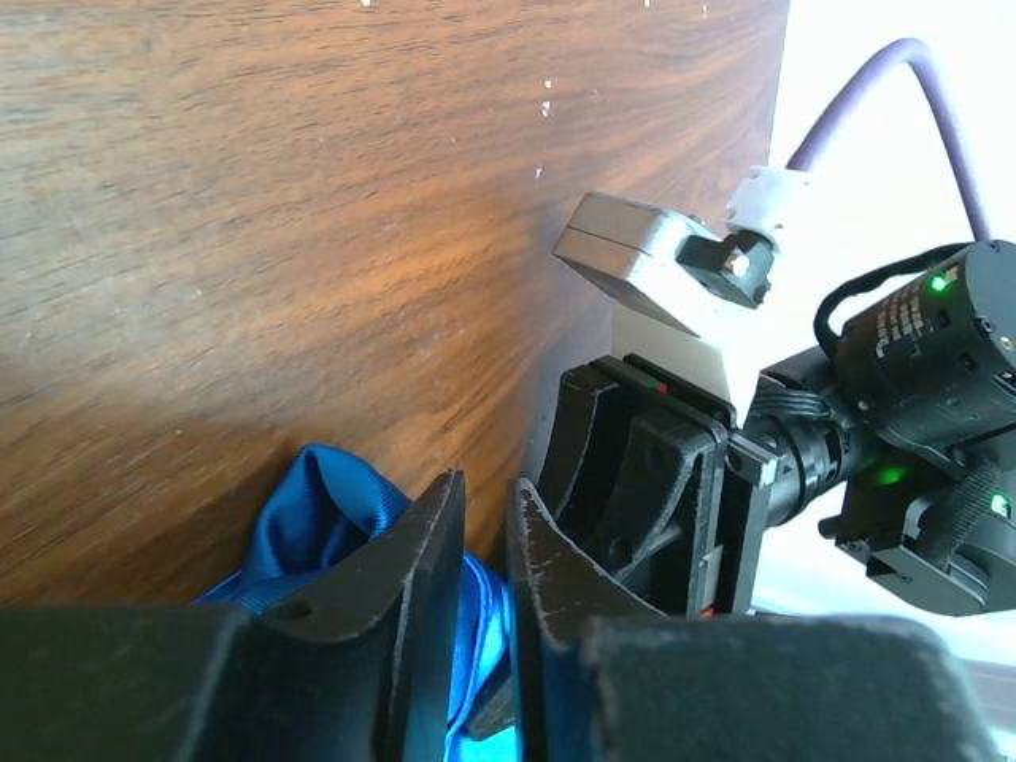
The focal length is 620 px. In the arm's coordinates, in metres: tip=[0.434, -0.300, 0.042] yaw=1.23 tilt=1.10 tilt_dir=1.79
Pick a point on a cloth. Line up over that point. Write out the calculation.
Cloth: pixel (334, 504)
Where the gripper would land: (388, 458)
Error right in the picture ≈ -0.026 m
Error up in the picture ≈ 0.002 m
Picture right, in the arm's axes = (cos(yaw), sin(yaw)) = (cos(1.23), sin(1.23)) = (0.334, 0.942)
Picture up, in the arm's axes = (-sin(yaw), cos(yaw)) = (-0.942, 0.334)
Move = error right * picture right + error up * picture up = -0.026 * (0.334, 0.942) + 0.002 * (-0.942, 0.334) = (-0.011, -0.024) m
New position = tip + move = (0.434, -0.300) + (-0.011, -0.024) = (0.423, -0.324) m
Length of the move = sqrt((-0.011)^2 + (-0.024)^2) = 0.026 m
Already lined up (within 0.02 m)? 0.026 >= 0.02, so no
